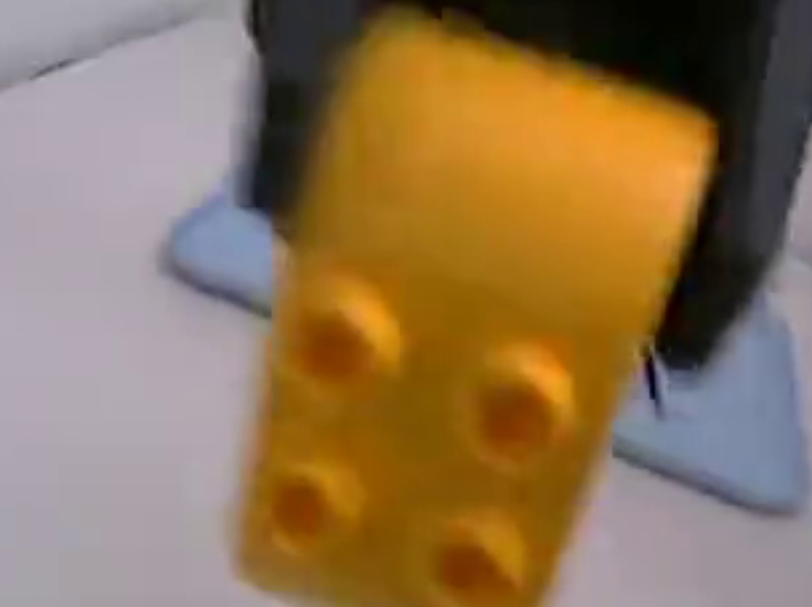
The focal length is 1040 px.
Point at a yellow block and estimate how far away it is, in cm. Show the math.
Pixel: (461, 382)
Opposite edges: (279, 281), (618, 401)
Apparent span = sqrt((618 - 279)^2 + (401 - 281)^2) = 360 px
Physical span: about 3.0 cm
Depth = focal length * physical span / apparent span = 1040 * 3.0 / 360 = 8.7 cm
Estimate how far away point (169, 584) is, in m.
0.379
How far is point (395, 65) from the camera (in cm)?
8.6
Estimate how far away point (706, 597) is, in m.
0.492
